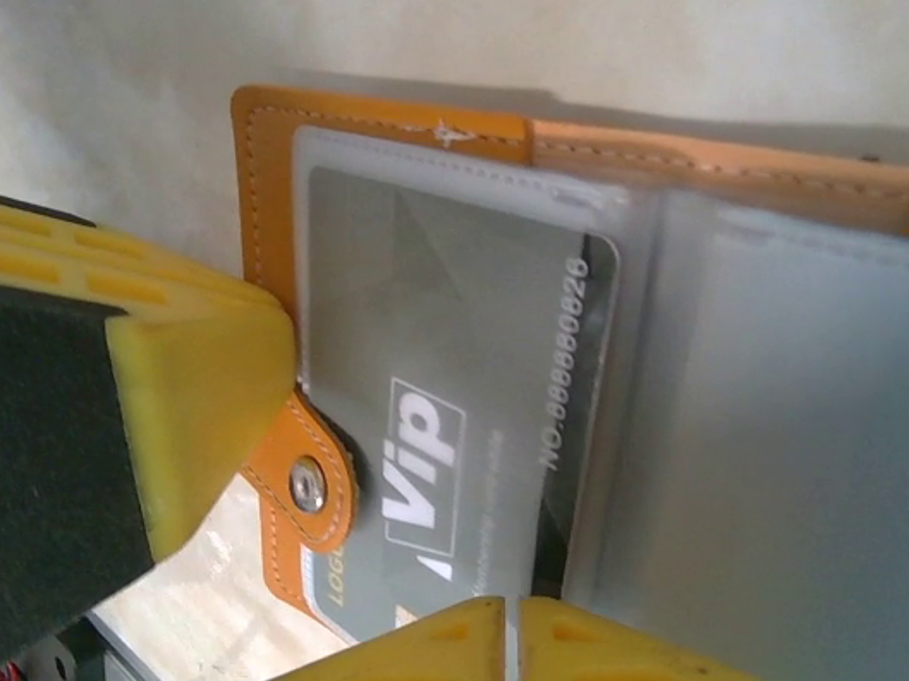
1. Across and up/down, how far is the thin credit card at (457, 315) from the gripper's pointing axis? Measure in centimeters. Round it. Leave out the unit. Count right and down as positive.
[-1, -4]
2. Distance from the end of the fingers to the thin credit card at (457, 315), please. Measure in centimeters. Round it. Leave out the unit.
4
